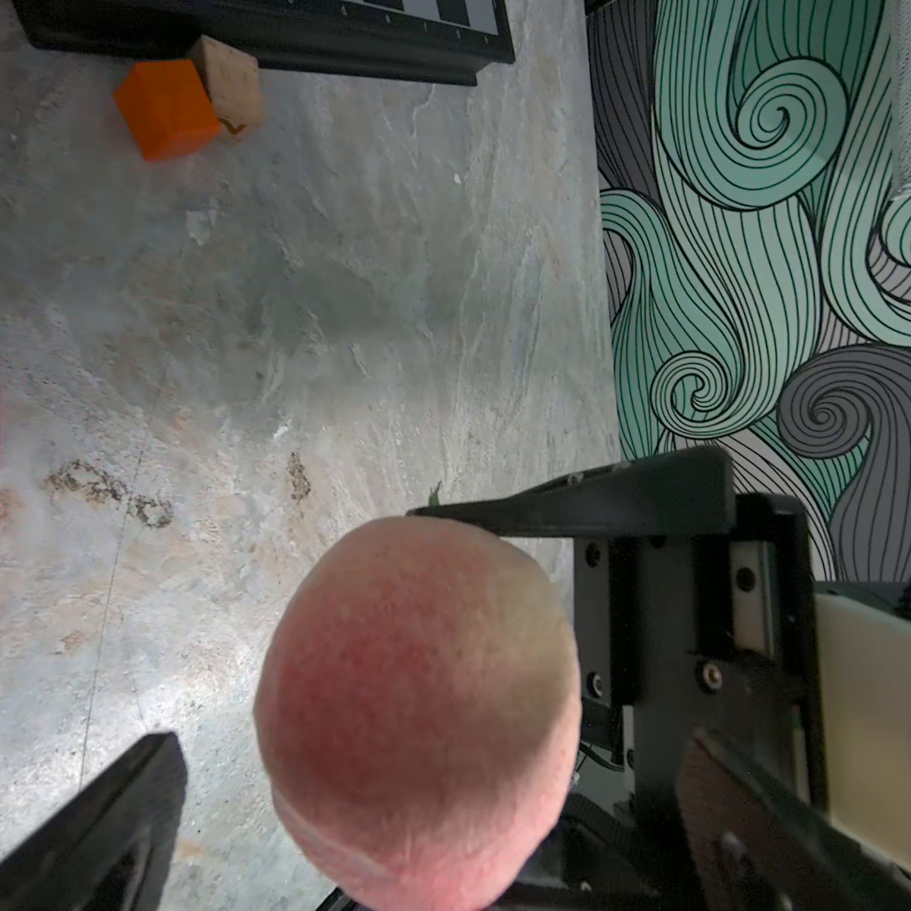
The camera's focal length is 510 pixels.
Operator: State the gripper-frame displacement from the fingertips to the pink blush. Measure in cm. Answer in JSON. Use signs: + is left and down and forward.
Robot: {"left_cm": 0.2, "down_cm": -0.7, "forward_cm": 0.3}
